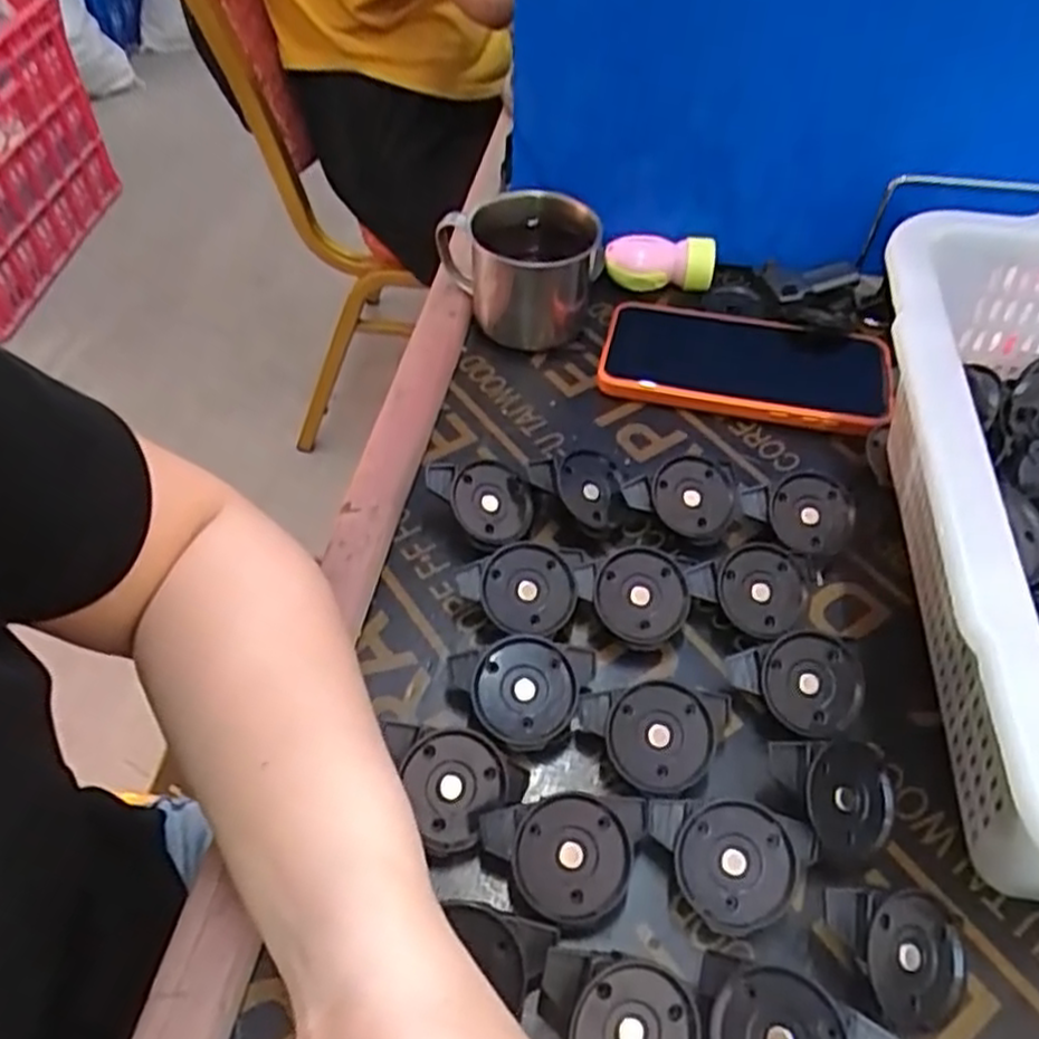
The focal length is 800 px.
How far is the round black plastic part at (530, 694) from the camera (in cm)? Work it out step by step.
Edges: (447, 668), (595, 668)
True size ≈ 6.0 cm
Apparent size = 595 - 447 = 148 px
Depth = focal length × true size / apparent size = 800 × 6.0 / 148 = 32.4 cm
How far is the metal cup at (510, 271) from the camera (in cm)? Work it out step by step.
Edges: (440, 259), (603, 260)
True size ≈ 9.7 cm
Apparent size = √((603 - 440)² + (260 - 259)²) = 163 px
Depth = focal length × true size / apparent size = 800 × 9.7 / 163 = 47.6 cm
